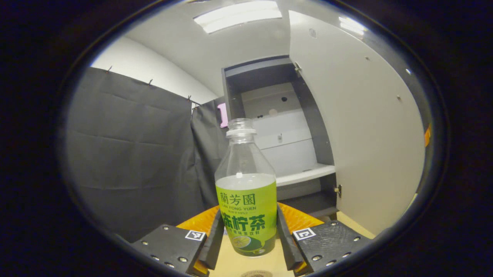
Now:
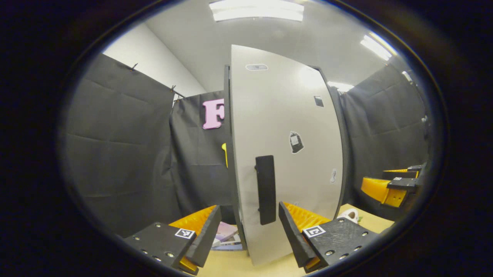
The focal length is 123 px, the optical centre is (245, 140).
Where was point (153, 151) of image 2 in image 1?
[178, 150]
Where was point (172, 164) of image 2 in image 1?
[196, 161]
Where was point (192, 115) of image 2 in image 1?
[210, 118]
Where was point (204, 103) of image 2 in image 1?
[218, 106]
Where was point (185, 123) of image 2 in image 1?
[205, 125]
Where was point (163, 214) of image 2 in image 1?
[187, 204]
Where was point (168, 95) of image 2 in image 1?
[186, 104]
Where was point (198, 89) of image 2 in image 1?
[213, 98]
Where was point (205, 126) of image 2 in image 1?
[221, 125]
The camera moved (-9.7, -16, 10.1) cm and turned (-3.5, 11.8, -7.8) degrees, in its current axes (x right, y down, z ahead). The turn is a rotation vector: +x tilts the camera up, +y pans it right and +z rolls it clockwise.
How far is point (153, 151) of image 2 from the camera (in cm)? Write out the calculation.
In image 1: (178, 150)
Lens distortion: too large to triangulate
Estimated depth ≈ 81.4 cm
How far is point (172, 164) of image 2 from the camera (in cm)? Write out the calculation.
In image 1: (196, 161)
Lens distortion: too large to triangulate
Estimated depth ≈ 96.0 cm
